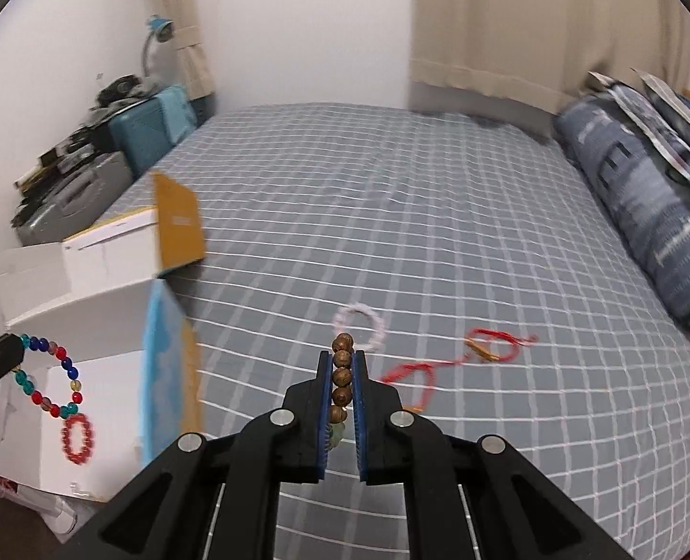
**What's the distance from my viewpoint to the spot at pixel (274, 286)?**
431 millimetres

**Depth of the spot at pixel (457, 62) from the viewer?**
723 millimetres

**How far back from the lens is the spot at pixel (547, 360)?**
319 millimetres

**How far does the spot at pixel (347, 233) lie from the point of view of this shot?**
529 millimetres

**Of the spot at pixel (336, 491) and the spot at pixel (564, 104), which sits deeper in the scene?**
the spot at pixel (564, 104)

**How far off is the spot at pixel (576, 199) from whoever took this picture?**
647 millimetres

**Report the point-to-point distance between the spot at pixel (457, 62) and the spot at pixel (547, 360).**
926 millimetres

